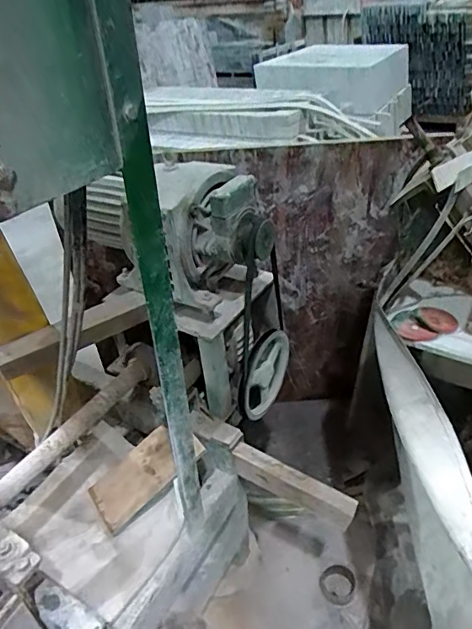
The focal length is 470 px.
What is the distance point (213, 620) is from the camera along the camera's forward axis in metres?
1.169

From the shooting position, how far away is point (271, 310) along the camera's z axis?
3.846 feet

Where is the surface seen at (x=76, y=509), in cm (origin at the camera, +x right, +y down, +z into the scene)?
(-33.2, 40.6, 98.0)

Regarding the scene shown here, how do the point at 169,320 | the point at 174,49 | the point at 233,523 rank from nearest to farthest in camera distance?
the point at 169,320
the point at 233,523
the point at 174,49

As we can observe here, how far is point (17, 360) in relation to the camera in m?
0.864

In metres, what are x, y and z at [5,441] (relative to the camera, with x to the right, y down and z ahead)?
(-0.805, 0.443, 1.646)

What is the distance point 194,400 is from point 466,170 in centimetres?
69.0

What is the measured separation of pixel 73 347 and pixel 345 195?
77.7 centimetres

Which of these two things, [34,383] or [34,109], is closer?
[34,109]

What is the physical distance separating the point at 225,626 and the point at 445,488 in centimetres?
75.6

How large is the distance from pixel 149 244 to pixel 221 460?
0.626m

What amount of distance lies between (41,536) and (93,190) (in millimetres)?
697

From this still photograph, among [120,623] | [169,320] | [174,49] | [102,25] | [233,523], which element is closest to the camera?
[102,25]

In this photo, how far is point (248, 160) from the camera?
3.616 feet

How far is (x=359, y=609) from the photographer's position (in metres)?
1.174

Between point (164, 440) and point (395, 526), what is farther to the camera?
point (395, 526)

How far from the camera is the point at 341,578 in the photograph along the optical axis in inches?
48.59

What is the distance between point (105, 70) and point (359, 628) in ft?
4.207

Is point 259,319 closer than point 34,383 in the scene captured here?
No

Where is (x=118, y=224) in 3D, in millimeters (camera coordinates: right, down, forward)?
(-235, -179, 941)

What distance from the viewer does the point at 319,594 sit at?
1211 mm

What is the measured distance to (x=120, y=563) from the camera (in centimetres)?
89.1

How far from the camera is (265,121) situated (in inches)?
60.61
